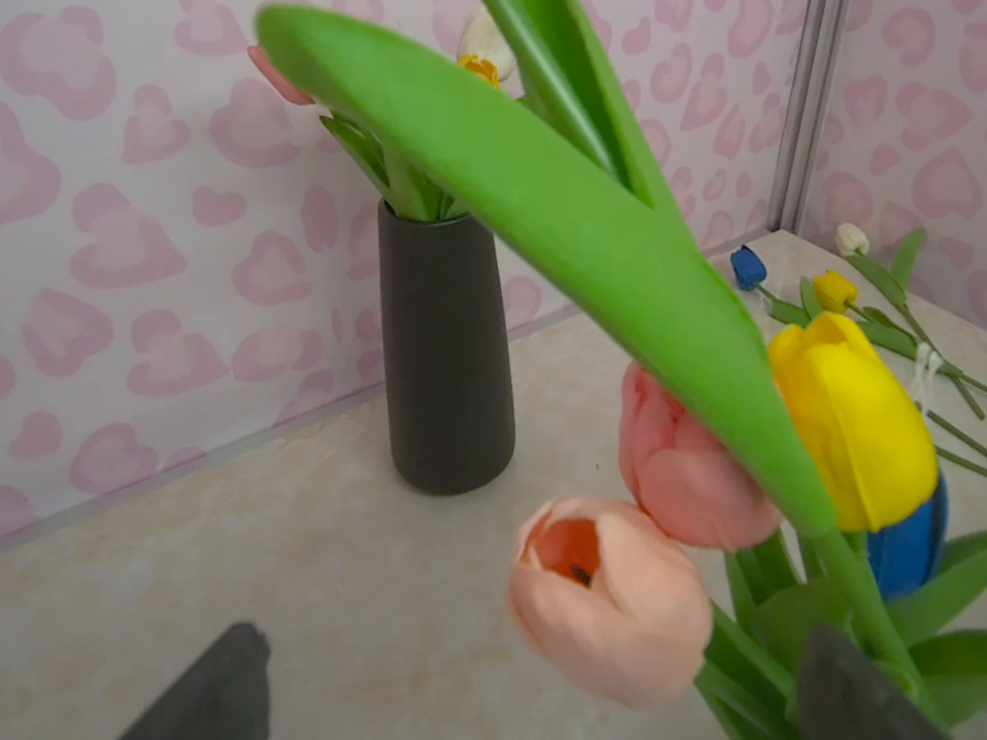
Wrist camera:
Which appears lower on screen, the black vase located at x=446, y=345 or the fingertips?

The fingertips.

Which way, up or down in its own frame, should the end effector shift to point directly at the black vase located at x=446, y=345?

Down.

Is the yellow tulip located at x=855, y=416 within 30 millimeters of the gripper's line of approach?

No.

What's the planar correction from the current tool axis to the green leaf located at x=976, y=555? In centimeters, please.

Right 12.6 centimeters / down 6.0 centimeters.

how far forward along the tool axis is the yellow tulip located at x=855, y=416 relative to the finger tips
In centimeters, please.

5.6 centimeters.

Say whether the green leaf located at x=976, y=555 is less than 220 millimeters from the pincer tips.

Yes.

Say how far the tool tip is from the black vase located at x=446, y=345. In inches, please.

14.0 inches.

